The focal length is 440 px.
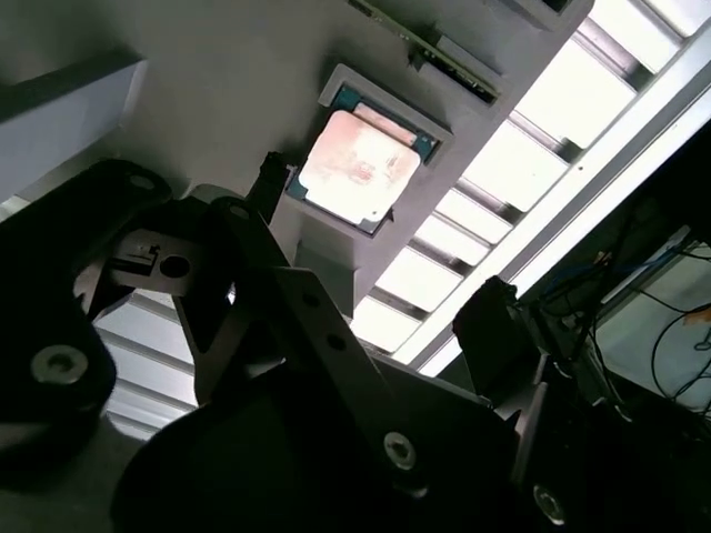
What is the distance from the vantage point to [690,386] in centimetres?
135.2

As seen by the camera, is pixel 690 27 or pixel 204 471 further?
pixel 690 27

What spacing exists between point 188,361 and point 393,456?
255mm

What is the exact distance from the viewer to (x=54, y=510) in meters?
0.049

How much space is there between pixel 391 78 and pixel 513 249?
0.376 feet

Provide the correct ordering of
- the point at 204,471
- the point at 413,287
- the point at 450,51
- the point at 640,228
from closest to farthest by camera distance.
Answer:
the point at 204,471 → the point at 450,51 → the point at 413,287 → the point at 640,228

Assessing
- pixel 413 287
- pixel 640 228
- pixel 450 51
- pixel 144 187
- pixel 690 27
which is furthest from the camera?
pixel 640 228

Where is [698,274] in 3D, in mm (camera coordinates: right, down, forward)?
(870, 27, 1099)

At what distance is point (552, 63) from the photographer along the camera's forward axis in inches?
7.29

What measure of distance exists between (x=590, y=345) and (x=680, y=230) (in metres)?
0.331

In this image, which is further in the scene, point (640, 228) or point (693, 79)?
point (640, 228)

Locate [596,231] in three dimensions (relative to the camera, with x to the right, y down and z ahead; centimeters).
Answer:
(65.2, -8.8, 117.8)

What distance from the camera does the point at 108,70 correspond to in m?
0.160

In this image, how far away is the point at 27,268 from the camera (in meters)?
0.067

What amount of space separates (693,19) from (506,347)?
0.529 ft

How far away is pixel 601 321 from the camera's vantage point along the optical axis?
1195 millimetres

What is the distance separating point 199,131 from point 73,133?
0.055m

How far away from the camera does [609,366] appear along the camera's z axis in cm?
130.4

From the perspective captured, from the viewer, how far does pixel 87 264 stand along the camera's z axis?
0.075 m

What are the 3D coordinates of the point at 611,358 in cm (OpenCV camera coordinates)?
(75.4, 27.4, 127.7)

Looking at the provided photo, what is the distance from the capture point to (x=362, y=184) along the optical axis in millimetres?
194

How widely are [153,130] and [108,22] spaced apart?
0.044 m

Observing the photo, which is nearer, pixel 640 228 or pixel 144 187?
pixel 144 187
